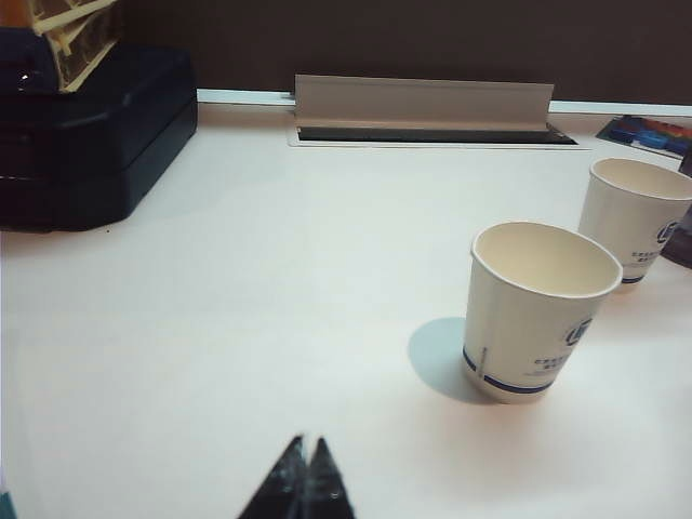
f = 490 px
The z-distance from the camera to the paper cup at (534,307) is 9 in.
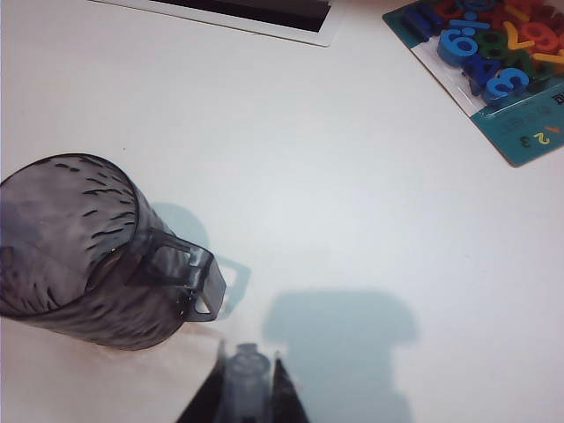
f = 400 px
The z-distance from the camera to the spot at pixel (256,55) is 14 in.
